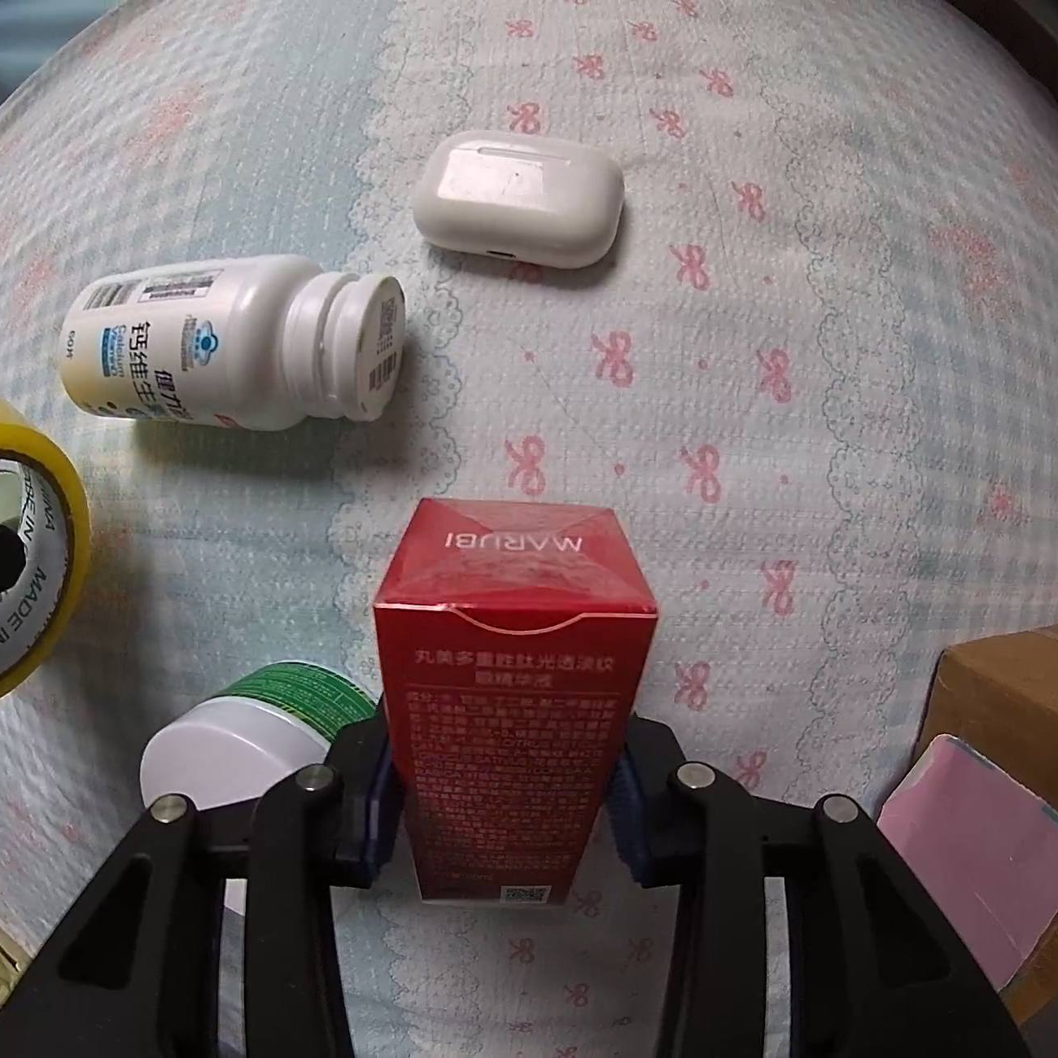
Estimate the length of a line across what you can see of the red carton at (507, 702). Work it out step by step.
Physical size ≈ 3.9 cm
Edges: (385, 697), (631, 708)
Size in the image = sqrt((631 - 385)^2 + (708 - 697)^2) = 246 px
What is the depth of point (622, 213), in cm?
11.9
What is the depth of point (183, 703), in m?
0.153
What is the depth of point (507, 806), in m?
0.087
